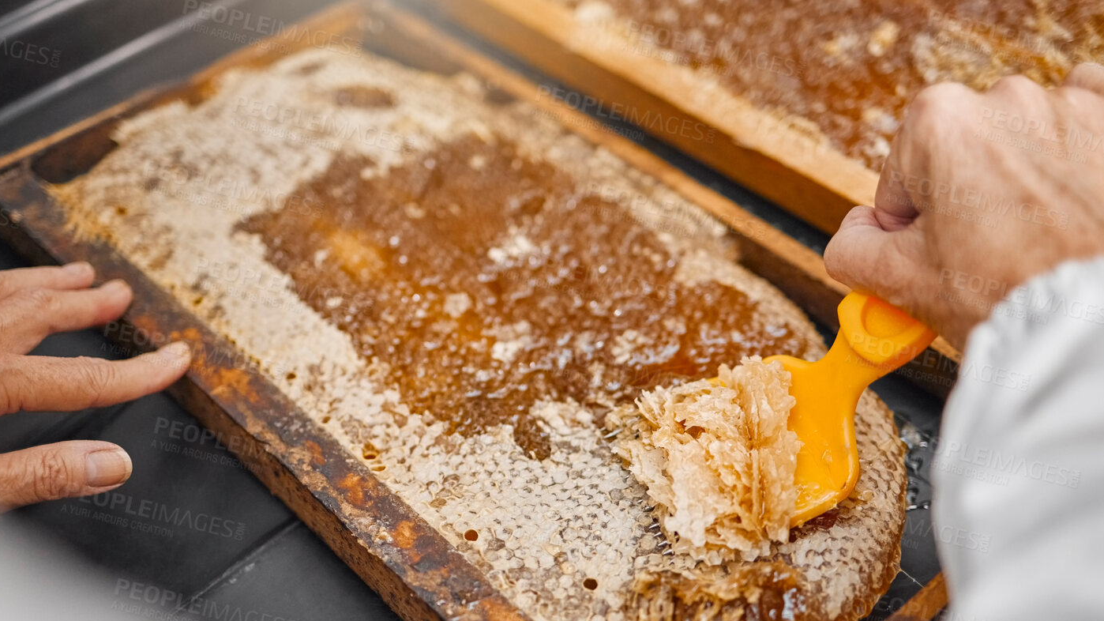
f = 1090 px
In this image, the depth of the yellow scraper tool at x=841, y=393 is roughly 40.8 cm.
